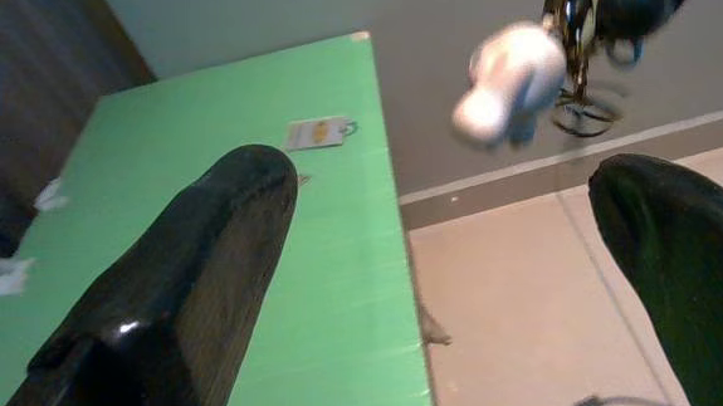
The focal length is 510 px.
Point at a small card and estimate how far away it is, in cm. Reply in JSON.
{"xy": [317, 132], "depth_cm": 61.8}
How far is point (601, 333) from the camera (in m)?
0.846
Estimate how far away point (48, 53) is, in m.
0.821
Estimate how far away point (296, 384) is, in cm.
41.3
